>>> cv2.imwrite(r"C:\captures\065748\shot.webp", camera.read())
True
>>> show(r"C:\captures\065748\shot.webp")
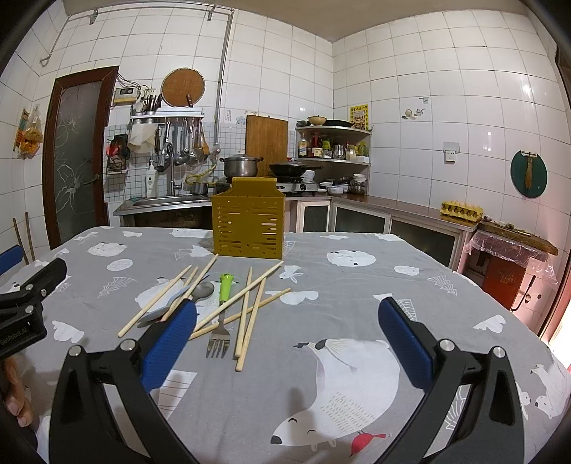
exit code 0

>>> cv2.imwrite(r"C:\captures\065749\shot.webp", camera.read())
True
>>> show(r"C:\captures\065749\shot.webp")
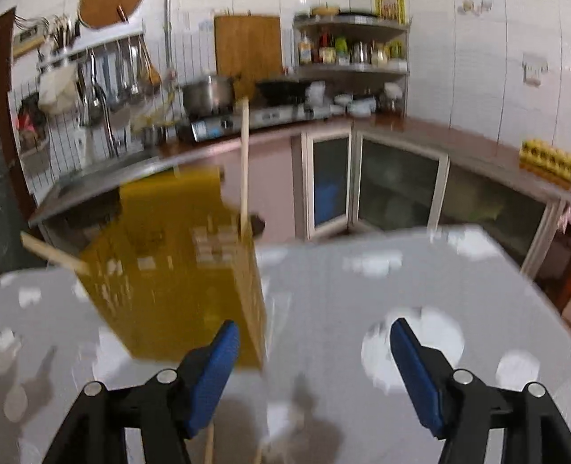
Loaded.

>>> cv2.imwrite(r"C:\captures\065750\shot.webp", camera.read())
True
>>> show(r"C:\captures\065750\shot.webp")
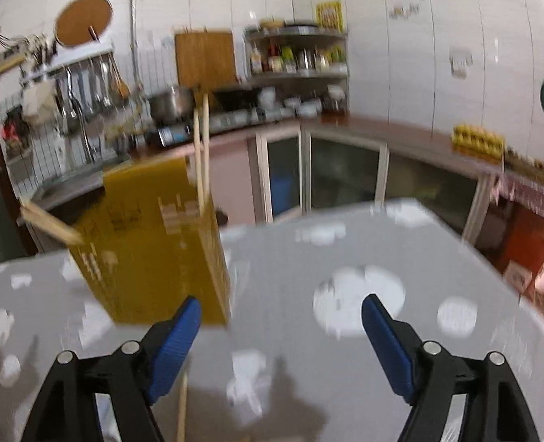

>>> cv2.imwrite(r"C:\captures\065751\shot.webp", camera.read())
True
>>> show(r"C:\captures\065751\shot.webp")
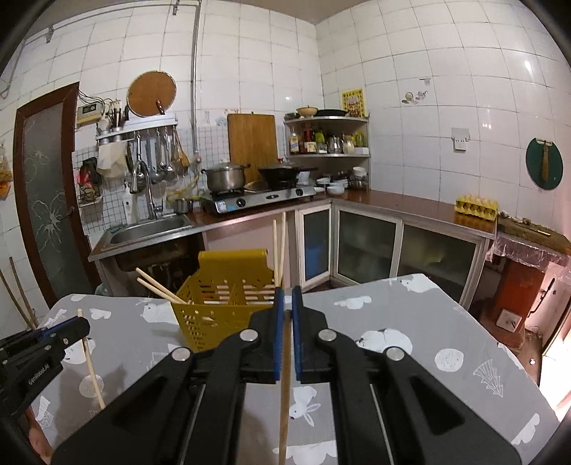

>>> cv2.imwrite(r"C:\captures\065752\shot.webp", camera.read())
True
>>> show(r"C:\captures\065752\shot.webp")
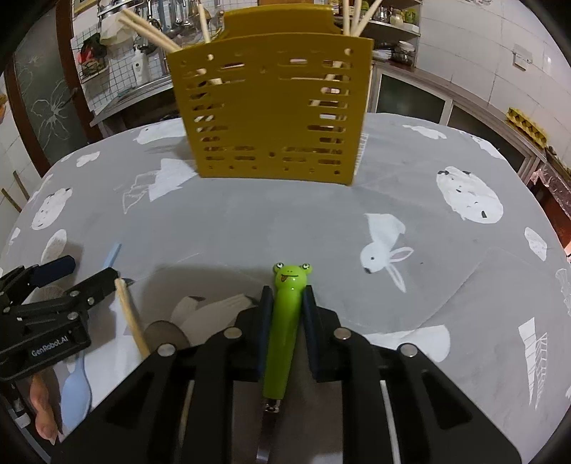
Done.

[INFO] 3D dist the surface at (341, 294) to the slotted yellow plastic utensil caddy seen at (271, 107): 0.5 ft.
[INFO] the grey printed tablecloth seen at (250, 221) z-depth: 0.5 ft.
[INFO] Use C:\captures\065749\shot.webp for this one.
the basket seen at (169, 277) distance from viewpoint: 0.6 ft.
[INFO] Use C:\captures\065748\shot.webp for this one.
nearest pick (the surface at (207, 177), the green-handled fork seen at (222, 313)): The green-handled fork seen at (222, 313).
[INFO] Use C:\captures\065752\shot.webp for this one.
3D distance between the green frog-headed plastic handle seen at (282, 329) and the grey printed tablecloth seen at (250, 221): 0.3 ft.
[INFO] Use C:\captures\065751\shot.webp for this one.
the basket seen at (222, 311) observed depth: 0.8 ft.
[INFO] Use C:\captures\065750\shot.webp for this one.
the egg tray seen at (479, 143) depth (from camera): 2.9 ft.
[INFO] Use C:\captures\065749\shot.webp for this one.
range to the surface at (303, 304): 1.0 ft.
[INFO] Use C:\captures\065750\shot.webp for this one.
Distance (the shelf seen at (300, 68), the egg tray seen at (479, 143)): 4.1 ft.
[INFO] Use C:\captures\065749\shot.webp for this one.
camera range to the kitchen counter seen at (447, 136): 3.6 ft.
